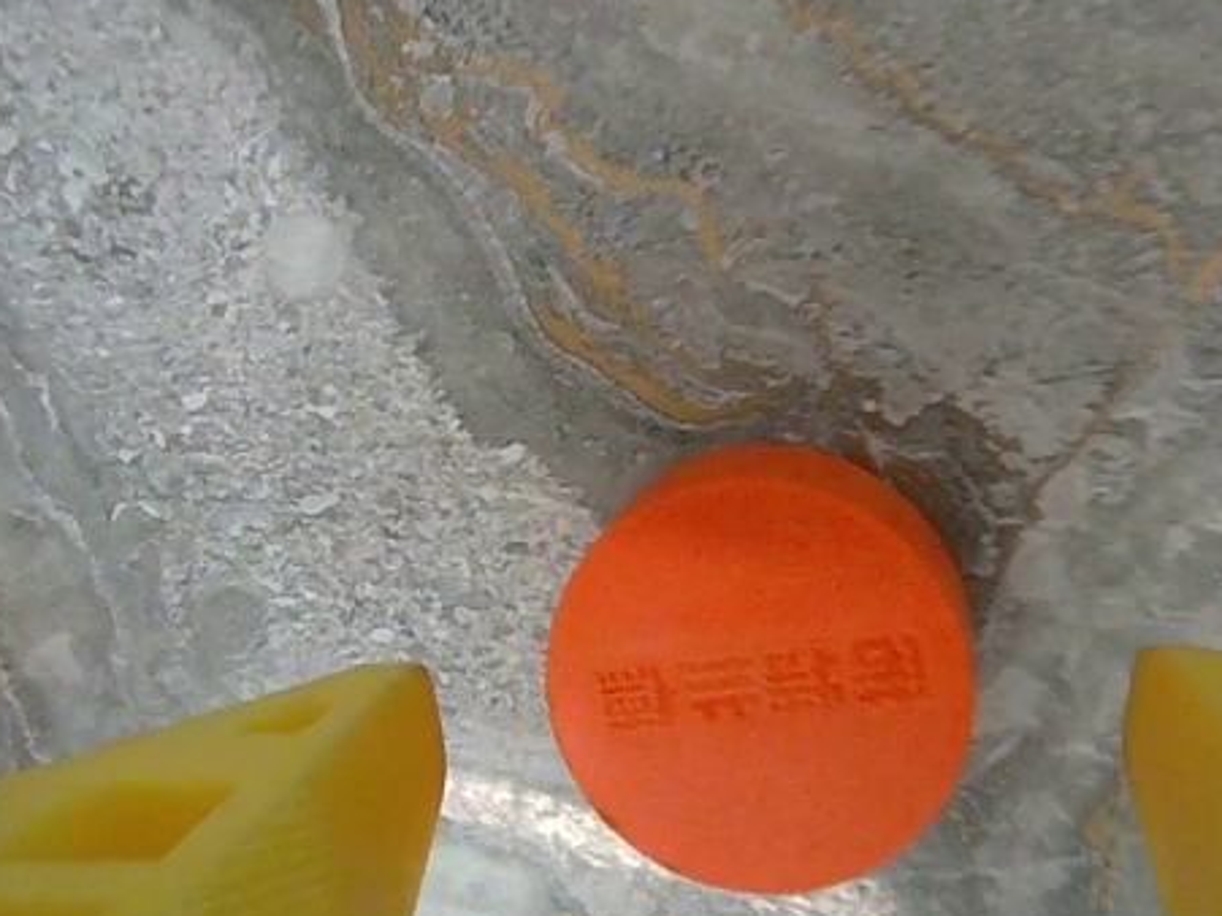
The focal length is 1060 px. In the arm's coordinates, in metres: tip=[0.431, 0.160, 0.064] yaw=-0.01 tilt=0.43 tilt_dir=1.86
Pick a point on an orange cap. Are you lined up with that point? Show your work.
Orange cap: at (757, 670)
Spot straight below the gripper: (812, 610)
Offset right in the image ~ -0.007 m
Offset up in the image ~ -0.007 m
Image right, in the arm's axes = (cos(yaw), sin(yaw)) = (cos(-0.01), sin(-0.01)) = (1.000, -0.010)
Image up, in the arm's axes = (-sin(yaw), cos(yaw)) = (0.010, 1.000)
Move = offset right * image right + offset up * image up = -0.007 * (1.000, -0.010) + (-0.007) * (0.010, 1.000) = (-0.007, -0.007) m
Goal = tip + move = (0.431, 0.160) + (-0.007, -0.007) = (0.424, 0.153) m
Length of the move = sqrt((-0.007)**2 + (-0.007)**2) = 0.010 m
Lined up (within 0.02 m)? 0.010 < 0.02, so yes
